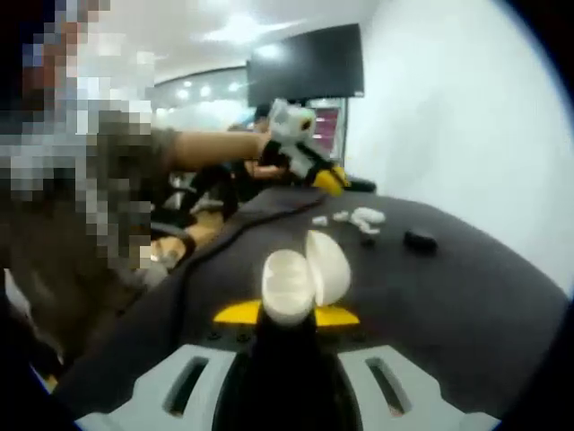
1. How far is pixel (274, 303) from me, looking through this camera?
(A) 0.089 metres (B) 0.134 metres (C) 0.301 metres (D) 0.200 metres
A
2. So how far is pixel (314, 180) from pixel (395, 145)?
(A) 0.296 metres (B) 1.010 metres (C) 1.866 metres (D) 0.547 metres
B
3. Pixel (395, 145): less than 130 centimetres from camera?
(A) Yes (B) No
A
